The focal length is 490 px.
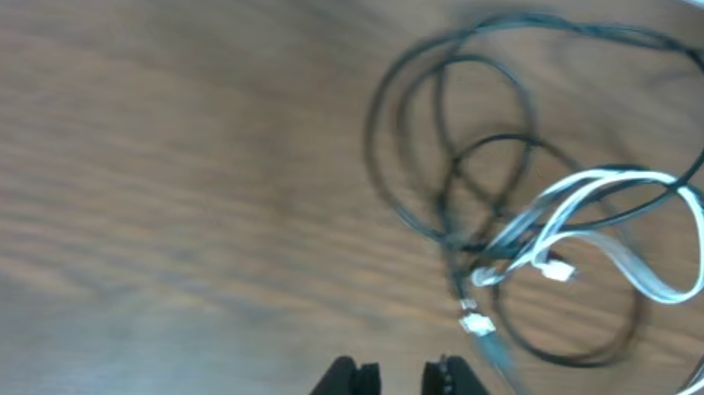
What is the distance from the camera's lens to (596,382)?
1.185 feet

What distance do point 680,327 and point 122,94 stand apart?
0.462 meters

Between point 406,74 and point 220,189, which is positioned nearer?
point 220,189

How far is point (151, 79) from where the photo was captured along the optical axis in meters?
0.318

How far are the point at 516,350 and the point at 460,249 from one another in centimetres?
8.6

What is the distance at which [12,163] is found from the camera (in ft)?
0.955

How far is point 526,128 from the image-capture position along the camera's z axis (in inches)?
15.11

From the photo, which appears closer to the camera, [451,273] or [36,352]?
[36,352]

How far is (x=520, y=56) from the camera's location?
0.394m

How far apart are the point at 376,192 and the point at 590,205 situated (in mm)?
185

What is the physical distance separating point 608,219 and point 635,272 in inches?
2.03

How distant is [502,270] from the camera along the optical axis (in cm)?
35.7

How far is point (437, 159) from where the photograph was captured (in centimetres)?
35.9

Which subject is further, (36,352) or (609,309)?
(609,309)

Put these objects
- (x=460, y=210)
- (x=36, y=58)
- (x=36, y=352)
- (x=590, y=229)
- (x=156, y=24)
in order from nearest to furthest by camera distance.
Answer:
(x=36, y=352) < (x=36, y=58) < (x=156, y=24) < (x=460, y=210) < (x=590, y=229)

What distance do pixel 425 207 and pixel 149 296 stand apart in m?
0.186

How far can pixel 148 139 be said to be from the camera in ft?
1.022

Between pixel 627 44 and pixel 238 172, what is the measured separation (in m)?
0.363

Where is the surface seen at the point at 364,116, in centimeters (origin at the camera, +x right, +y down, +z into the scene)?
(0.9, -5.7, 35.0)

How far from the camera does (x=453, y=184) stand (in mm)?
359

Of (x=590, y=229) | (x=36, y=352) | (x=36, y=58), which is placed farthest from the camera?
(x=590, y=229)

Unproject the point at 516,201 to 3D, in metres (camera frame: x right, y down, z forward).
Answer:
(0.128, 0.003, 0.370)

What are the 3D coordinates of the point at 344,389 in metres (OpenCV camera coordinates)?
(-0.001, 0.033, 0.085)
